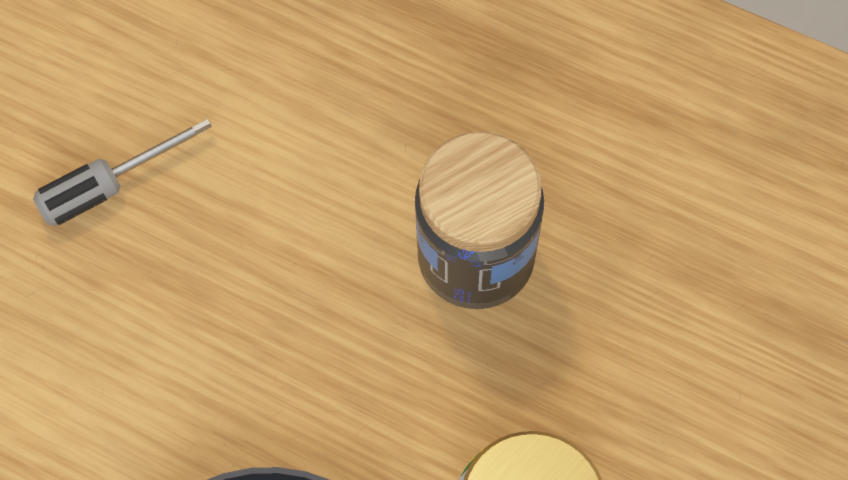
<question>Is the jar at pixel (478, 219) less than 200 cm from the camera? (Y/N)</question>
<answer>Y</answer>
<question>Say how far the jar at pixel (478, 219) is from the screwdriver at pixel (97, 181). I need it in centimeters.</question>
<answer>22.8 cm</answer>
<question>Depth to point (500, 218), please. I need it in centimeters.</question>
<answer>66.6 cm</answer>
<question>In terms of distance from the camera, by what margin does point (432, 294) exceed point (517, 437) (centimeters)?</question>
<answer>14.5 cm</answer>
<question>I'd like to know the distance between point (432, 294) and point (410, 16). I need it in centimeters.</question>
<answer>17.4 cm</answer>
